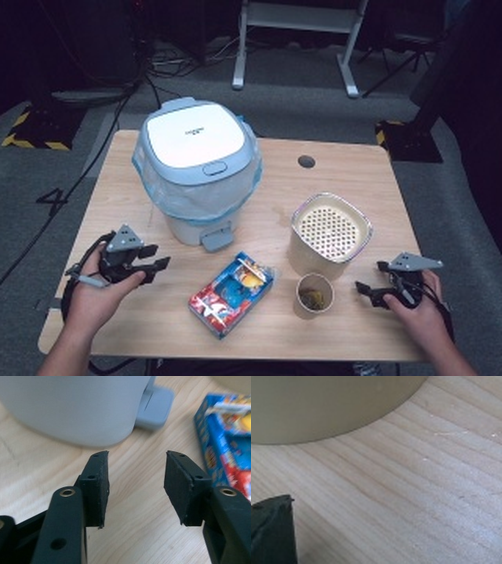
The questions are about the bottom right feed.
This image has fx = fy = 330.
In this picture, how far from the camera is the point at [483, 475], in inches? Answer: Approximately 4.5 inches
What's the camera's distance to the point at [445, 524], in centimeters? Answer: Approximately 10.6 centimeters
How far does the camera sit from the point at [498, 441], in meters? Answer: Approximately 0.123 meters
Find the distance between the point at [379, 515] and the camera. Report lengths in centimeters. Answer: Approximately 10.9 centimeters
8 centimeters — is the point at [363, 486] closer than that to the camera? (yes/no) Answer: No
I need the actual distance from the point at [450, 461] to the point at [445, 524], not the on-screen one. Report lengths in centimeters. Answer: Approximately 2.5 centimeters
